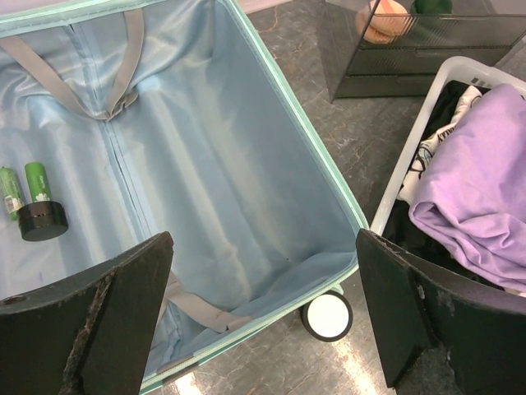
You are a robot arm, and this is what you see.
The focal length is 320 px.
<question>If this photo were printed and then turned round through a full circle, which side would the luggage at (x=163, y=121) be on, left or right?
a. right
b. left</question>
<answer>b</answer>
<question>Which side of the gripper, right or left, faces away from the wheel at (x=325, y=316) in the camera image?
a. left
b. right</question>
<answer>a</answer>
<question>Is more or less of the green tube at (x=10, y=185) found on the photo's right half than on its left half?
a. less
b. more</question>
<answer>a</answer>
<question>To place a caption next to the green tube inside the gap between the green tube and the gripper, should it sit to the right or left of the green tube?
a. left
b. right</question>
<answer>b</answer>
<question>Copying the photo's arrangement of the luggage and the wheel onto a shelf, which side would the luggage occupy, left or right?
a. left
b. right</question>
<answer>a</answer>
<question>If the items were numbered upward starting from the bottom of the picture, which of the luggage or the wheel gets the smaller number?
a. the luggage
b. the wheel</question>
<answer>b</answer>
